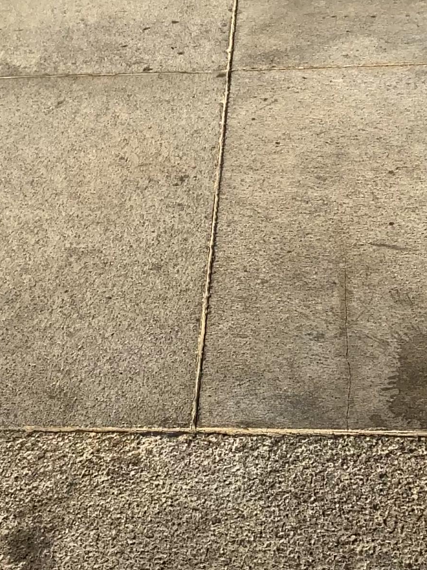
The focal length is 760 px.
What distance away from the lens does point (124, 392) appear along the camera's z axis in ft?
4.35

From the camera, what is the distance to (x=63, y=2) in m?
2.88

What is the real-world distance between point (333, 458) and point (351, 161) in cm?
90

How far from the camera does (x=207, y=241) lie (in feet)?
5.43

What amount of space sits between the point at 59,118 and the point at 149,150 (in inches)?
13.3

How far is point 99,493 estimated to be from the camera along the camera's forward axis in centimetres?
118

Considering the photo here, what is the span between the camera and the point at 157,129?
2.05 metres

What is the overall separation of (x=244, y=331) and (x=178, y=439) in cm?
27

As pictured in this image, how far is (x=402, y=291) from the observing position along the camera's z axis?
4.89 feet

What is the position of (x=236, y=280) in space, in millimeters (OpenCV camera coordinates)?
(47, -8, 1543)

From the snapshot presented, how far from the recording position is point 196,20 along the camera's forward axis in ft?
8.70

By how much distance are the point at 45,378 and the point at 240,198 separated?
0.66 meters

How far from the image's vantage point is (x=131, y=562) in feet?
3.54

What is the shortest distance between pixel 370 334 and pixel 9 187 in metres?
0.97

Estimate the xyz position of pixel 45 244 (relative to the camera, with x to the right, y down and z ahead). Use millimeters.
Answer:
(-369, -88, 1676)

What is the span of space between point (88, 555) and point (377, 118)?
1395 mm

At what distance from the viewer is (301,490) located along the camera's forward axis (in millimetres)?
1160

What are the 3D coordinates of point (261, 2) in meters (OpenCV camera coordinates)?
(0.18, -1.02, 2.76)
